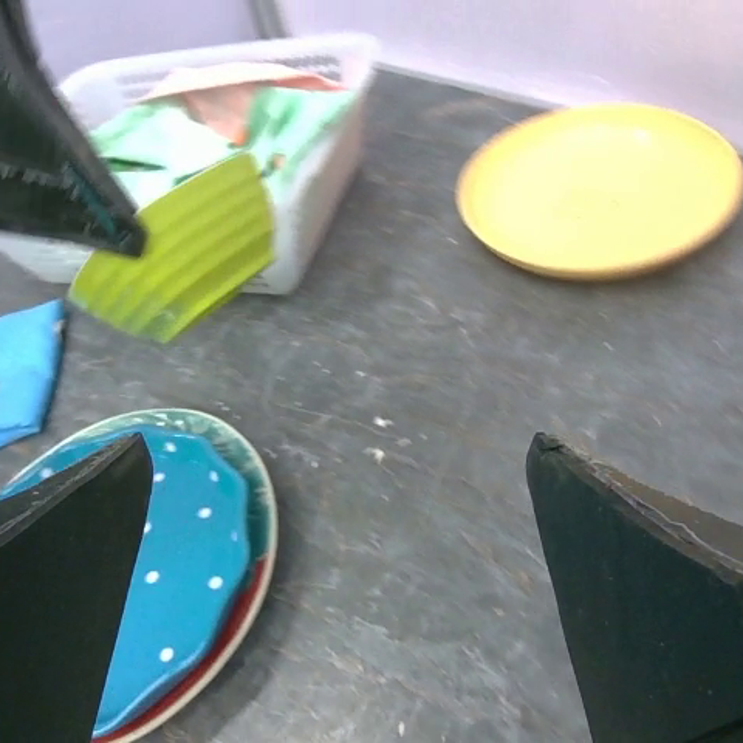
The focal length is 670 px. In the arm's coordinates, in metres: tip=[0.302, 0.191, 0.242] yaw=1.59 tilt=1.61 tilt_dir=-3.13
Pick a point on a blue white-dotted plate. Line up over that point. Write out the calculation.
Blue white-dotted plate: pixel (195, 553)
Going straight down, the gripper lands at: (451, 723)
Offset right in the picture: about -0.133 m
Offset up in the picture: about 0.089 m
Picture right, in the arm's axes = (cos(yaw), sin(yaw)) = (cos(1.59), sin(1.59)) = (-0.019, 1.000)
Picture up, in the arm's axes = (-sin(yaw), cos(yaw)) = (-1.000, -0.019)
Move = offset right * picture right + offset up * picture up = -0.133 * (-0.019, 1.000) + 0.089 * (-1.000, -0.019) = (-0.086, -0.135) m
New position = tip + move = (0.302, 0.191) + (-0.086, -0.135) = (0.216, 0.056) m
Length of the move = sqrt((-0.086)^2 + (-0.135)^2) = 0.160 m
Lined up before moving (within 0.02 m)? 0.160 >= 0.02, so no
